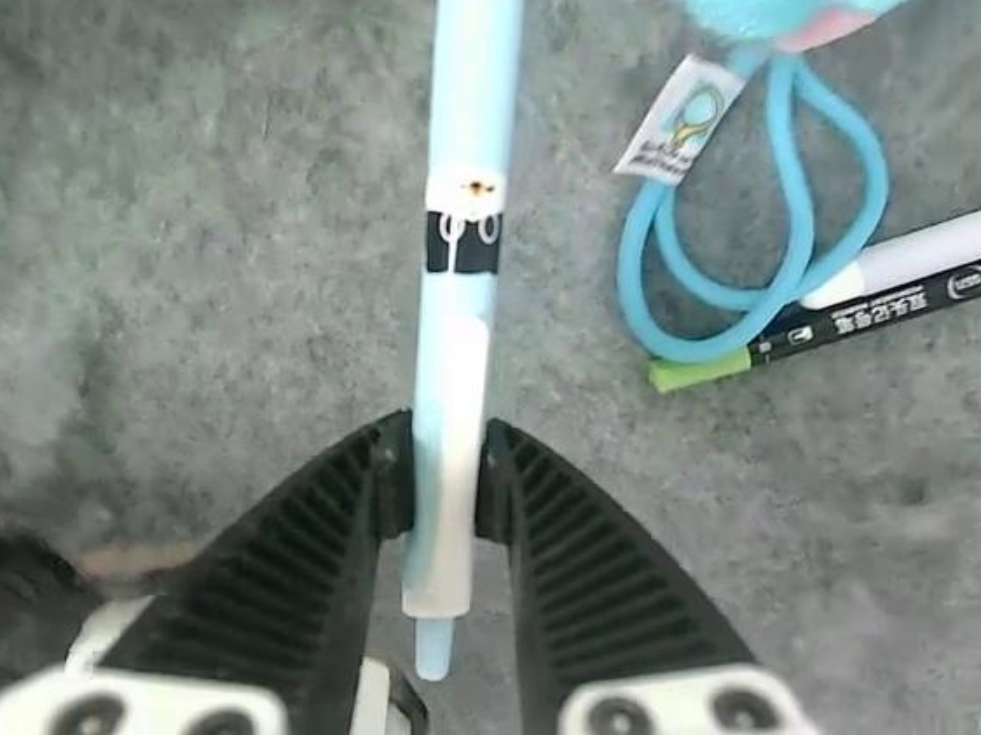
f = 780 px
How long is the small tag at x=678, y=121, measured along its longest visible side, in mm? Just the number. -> 31
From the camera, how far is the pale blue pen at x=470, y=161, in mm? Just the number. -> 114
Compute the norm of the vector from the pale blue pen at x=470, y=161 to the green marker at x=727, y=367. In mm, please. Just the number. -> 127
